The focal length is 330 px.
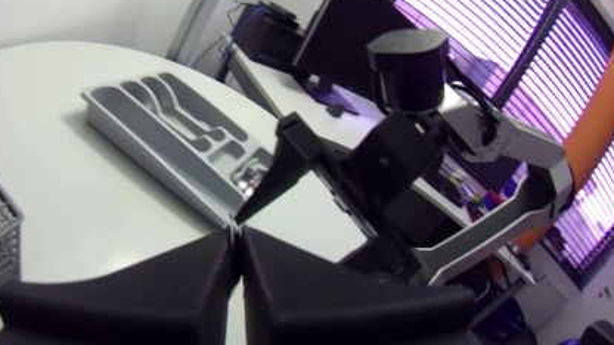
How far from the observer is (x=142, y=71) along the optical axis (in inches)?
30.02

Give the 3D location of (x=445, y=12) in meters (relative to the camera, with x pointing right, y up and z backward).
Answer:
(1.026, 1.076, -2.029)

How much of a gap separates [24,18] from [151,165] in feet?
1.705

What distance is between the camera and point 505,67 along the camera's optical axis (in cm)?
212.0

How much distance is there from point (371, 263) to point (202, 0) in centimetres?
89.4

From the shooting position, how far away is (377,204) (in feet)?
0.813

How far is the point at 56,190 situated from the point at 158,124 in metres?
0.231

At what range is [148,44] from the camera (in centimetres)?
111.9

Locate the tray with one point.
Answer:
(168, 123)

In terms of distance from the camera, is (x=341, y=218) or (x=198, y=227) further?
(x=341, y=218)

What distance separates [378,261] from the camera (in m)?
0.247

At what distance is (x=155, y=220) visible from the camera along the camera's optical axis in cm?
45.5

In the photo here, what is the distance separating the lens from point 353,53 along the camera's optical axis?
135.7cm

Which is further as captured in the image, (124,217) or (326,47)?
(326,47)

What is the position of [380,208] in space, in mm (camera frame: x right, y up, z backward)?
(56, -27, -248)

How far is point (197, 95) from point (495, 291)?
6.649ft

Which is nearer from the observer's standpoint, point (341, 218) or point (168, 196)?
point (168, 196)

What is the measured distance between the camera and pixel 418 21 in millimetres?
2096
